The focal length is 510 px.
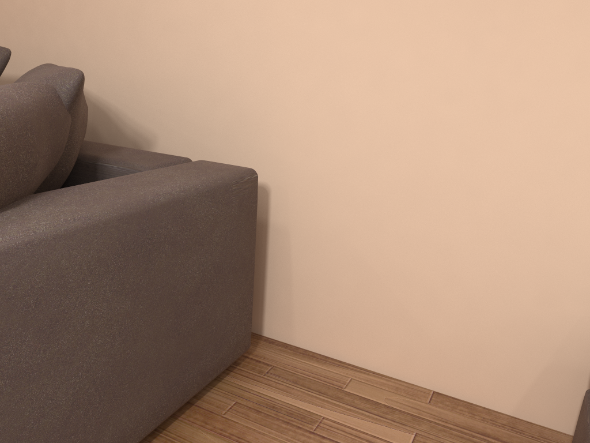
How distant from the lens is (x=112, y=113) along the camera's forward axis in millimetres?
2264

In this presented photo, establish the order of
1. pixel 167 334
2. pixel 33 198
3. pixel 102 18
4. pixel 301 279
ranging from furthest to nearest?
pixel 102 18, pixel 301 279, pixel 167 334, pixel 33 198

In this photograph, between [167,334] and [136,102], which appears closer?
[167,334]

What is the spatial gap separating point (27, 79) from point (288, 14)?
2.88 feet

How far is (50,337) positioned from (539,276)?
4.57 ft

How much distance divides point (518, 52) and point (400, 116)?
1.29 feet

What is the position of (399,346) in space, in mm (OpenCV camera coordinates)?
(386, 460, 1886)

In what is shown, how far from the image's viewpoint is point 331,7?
171cm

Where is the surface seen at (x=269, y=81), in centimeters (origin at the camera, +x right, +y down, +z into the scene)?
(-9, -51, 188)

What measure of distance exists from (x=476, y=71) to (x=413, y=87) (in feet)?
0.64

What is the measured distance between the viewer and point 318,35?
5.75ft

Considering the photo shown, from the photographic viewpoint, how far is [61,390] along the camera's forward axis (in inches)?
44.4

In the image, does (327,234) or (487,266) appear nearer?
(487,266)

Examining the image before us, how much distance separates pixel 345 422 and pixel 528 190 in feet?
3.07

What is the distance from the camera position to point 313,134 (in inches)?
72.7

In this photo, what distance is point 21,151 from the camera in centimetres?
111

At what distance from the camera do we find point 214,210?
1535 millimetres

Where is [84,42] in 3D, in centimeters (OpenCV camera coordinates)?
(-92, -78, 224)

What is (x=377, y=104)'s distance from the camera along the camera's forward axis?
5.63 feet

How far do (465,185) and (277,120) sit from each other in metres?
0.71

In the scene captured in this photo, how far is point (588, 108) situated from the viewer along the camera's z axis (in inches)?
56.9

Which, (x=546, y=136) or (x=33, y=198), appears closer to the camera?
(x=33, y=198)

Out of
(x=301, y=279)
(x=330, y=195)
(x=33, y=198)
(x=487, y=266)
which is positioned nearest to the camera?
(x=33, y=198)
